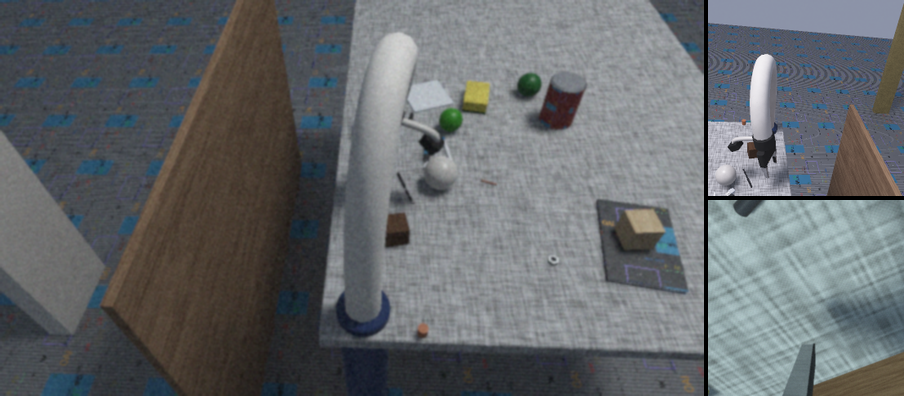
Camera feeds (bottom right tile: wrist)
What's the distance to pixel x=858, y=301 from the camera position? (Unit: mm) 176 mm
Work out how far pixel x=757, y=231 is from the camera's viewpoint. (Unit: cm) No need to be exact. 15 cm
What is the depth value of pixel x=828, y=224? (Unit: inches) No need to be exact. 6 in
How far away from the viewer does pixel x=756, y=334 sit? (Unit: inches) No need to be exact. 7 in
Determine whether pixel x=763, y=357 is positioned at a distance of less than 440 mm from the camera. Yes
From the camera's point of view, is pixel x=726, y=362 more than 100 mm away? Yes
